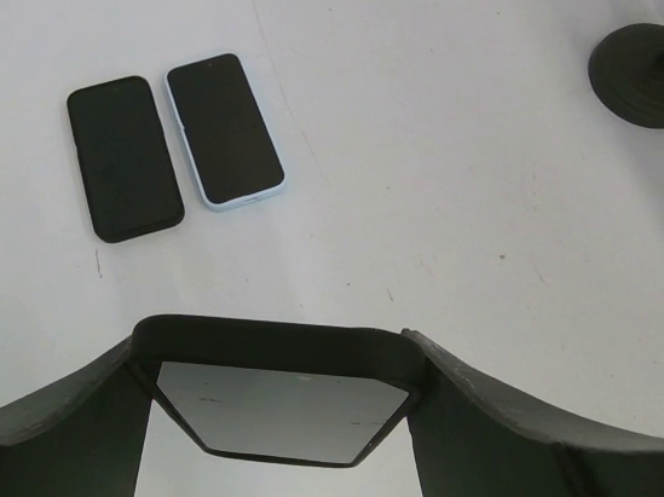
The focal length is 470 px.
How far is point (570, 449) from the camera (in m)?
0.058
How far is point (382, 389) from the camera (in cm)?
11.5
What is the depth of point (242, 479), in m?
0.342
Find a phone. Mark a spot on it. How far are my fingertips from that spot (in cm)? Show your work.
Where the fingertips would meet: at (280, 332), depth ~ 14.9 cm
Phone: at (130, 181), depth ~ 39.5 cm
Ahead = object depth - fingertip depth = 39.5 - 14.9 = 24.6 cm
Right of the fingertips ~ -12.9 cm
Down from the fingertips ~ -9.6 cm
Distance = sqrt(ahead**2 + right**2 + down**2) = sqrt(24.6**2 + (-12.9)**2 + (-9.6)**2) = 29.4 cm
